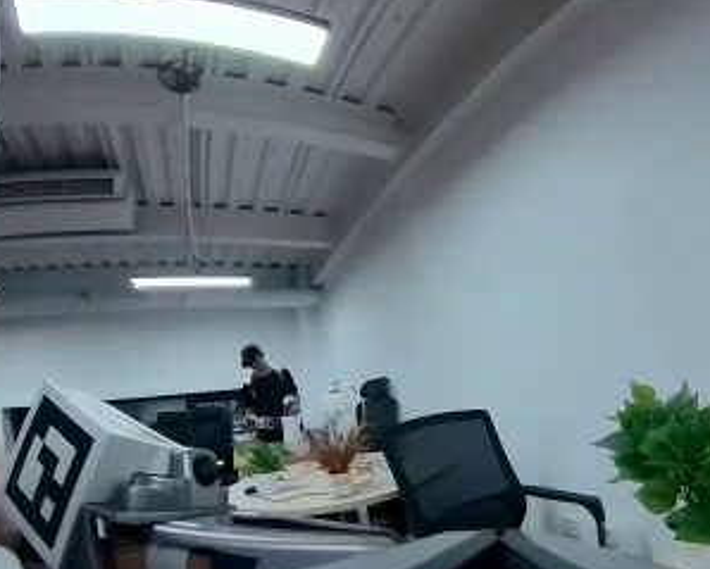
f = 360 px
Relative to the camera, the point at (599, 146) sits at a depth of 102 centimetres.
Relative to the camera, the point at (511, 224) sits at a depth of 142 centimetres.
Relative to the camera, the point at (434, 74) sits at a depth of 193 centimetres.
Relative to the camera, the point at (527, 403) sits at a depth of 126 centimetres.
